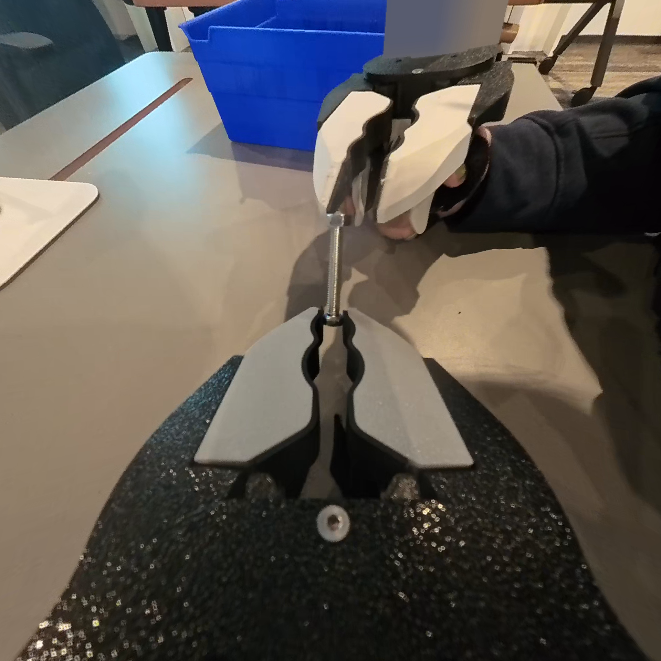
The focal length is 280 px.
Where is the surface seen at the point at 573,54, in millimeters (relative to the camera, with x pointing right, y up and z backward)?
(2234, 2541, -2550)

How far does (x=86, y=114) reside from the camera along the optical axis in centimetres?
42.1

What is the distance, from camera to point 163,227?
0.264 meters

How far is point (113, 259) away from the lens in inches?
9.46

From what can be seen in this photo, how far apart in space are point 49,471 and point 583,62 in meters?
4.049

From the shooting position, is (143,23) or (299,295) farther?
(143,23)

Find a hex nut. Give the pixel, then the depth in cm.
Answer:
(336, 219), 11.0 cm

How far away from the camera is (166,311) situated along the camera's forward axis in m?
0.208

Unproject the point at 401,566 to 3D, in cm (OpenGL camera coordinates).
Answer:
(1.2, -3.8, -4.5)

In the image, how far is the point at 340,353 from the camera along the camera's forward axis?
0.184 meters

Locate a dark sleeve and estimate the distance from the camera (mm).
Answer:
(554, 171), 213 mm

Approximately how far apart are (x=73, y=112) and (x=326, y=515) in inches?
25.97

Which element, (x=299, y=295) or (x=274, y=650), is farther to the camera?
(x=299, y=295)

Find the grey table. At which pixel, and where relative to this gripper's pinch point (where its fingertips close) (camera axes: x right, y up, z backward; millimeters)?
[143,286], offset (-151, 27, -79)

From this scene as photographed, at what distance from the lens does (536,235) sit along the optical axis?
0.808ft

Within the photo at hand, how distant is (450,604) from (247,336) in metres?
0.175

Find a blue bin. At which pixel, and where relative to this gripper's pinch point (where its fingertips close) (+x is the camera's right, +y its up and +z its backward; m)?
[286,71], offset (-0.043, 0.240, -0.123)

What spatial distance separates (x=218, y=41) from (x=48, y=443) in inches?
14.05

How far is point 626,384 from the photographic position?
16.6 cm

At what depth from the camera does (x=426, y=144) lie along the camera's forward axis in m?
0.110

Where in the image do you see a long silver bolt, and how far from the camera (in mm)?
[334,272], 117 mm

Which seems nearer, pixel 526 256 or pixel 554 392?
pixel 554 392
